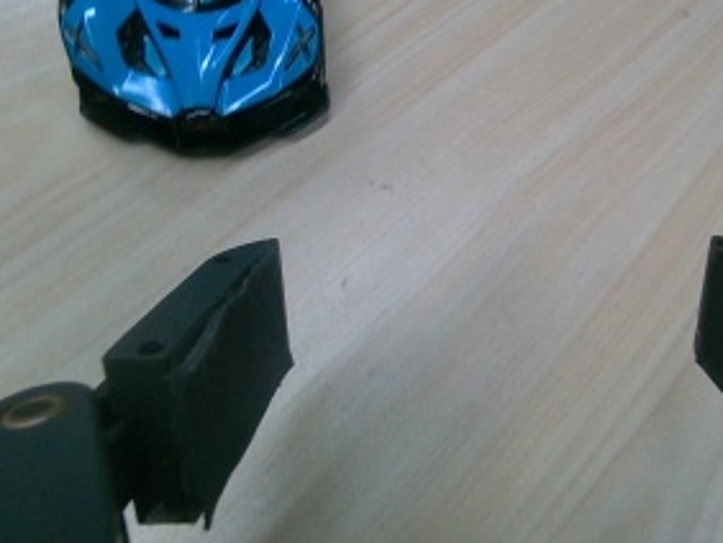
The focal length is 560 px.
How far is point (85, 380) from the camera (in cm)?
12.7
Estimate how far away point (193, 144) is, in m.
0.149
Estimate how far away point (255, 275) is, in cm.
8.4
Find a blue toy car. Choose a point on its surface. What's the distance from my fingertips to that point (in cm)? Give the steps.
Where the fingertips would meet: pixel (486, 272), depth ≈ 11.4 cm
Blue toy car: pixel (196, 24), depth ≈ 14.8 cm
Forward = object depth − fingertip depth = 14.8 − 11.4 = 3.4 cm
Right of the fingertips ≈ -7.5 cm
Down from the fingertips ≈ -6.4 cm
Total distance = √(forward² + right² + down²) = √(3.4² + (-7.5)² + (-6.4)²) = 10.4 cm
